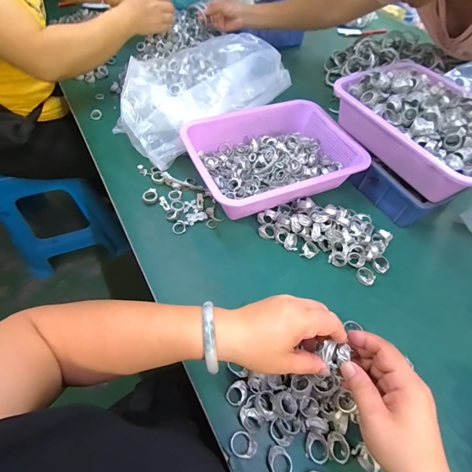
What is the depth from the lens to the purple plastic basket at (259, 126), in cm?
55.7
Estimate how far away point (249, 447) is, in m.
0.321
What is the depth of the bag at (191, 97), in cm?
62.7
